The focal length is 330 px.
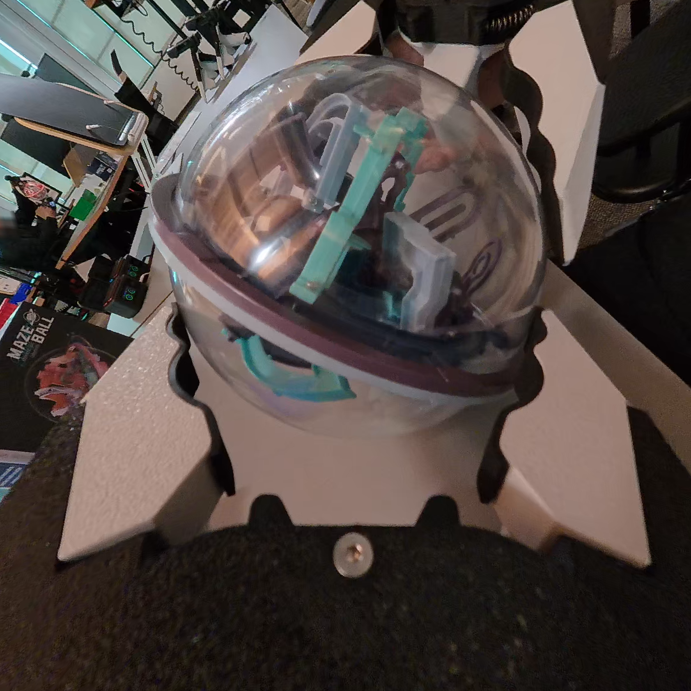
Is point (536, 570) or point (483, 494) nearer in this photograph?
point (536, 570)

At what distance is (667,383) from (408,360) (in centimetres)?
12.7

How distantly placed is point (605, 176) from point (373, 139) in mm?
1108

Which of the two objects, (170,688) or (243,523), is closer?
(170,688)

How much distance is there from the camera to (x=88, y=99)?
0.94 meters

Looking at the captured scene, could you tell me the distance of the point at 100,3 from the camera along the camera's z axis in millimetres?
1855

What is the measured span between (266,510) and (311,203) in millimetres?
75

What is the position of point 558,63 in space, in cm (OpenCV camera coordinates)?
(8.0, -10.7, 11.6)

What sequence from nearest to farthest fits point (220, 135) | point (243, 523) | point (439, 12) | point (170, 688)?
point (170, 688), point (220, 135), point (439, 12), point (243, 523)

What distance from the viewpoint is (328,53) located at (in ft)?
0.50

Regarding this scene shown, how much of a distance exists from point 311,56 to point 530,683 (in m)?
0.22

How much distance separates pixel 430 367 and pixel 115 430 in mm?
76

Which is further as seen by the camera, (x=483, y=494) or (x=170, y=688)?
(x=483, y=494)

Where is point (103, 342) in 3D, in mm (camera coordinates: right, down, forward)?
(-295, -7, 417)

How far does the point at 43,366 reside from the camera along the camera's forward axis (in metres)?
0.36

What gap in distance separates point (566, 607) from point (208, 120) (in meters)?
1.33

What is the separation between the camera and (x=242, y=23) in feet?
11.68

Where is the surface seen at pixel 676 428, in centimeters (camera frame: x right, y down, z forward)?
(13.0, 3.2, 12.7)

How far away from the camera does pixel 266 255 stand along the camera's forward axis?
0.09 m

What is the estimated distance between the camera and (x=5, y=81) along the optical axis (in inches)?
34.15

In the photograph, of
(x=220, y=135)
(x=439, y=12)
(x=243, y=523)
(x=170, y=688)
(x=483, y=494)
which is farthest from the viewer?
(x=243, y=523)

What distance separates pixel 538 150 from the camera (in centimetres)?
12.0

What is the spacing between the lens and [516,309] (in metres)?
0.10
